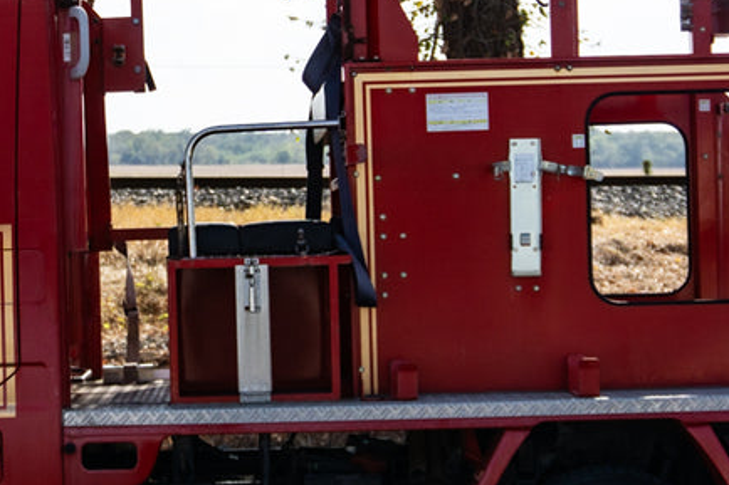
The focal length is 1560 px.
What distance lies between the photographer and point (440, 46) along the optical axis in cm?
1251

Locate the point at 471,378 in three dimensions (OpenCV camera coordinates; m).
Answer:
(0.40, 0.52, 6.08)

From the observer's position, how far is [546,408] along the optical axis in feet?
19.3

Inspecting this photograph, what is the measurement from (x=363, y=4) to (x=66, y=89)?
1.23m

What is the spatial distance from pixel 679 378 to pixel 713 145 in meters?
1.30

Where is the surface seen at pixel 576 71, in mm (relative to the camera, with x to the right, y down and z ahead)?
(795, -648, 6026)

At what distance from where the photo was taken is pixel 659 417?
19.5ft

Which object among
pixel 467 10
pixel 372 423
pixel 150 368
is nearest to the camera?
pixel 372 423

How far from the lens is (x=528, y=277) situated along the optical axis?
6075mm

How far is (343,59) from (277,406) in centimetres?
143

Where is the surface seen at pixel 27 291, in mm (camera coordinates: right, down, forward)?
(-1248, 182, 5703)

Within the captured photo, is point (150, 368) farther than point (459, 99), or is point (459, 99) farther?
point (150, 368)

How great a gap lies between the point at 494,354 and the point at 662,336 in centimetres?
65

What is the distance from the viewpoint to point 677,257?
22250 millimetres

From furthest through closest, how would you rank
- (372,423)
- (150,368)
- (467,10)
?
(467,10), (150,368), (372,423)

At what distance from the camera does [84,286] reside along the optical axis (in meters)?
6.51

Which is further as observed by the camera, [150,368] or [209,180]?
[209,180]

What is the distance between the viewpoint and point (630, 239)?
23278mm

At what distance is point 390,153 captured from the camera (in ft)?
19.6

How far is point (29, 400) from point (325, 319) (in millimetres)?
1155

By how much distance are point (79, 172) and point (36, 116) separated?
336 mm

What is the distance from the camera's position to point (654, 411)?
19.5 ft
